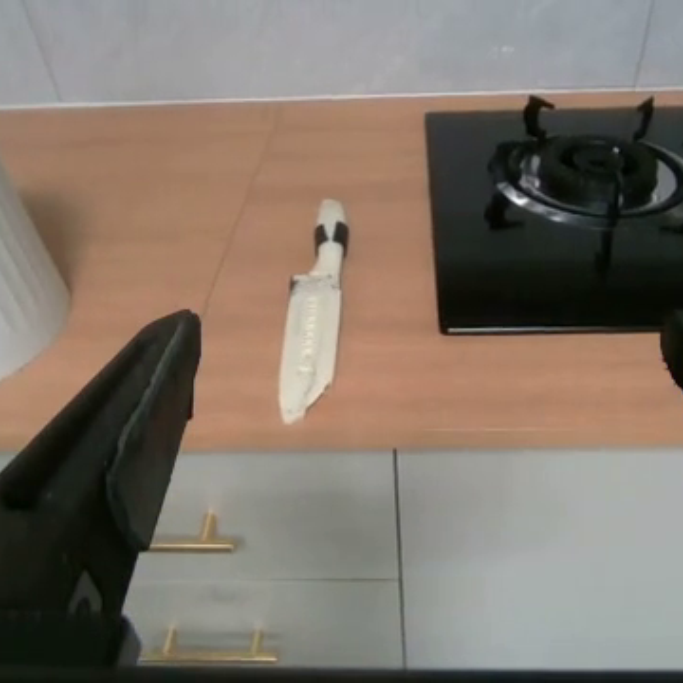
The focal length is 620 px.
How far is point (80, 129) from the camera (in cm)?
65.0
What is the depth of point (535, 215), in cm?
51.6
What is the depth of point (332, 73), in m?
0.810
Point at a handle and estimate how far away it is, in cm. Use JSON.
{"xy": [331, 236], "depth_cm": 48.5}
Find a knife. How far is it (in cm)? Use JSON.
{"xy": [313, 306], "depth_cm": 43.3}
